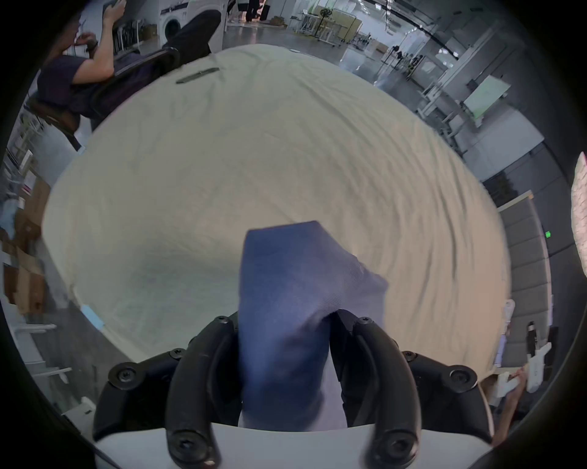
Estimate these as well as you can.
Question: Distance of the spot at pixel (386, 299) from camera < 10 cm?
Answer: no

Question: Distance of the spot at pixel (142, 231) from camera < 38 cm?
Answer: yes

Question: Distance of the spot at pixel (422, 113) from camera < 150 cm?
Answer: no

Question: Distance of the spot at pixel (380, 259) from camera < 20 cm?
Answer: no

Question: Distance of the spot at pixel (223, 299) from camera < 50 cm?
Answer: yes

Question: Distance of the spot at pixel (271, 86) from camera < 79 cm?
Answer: yes

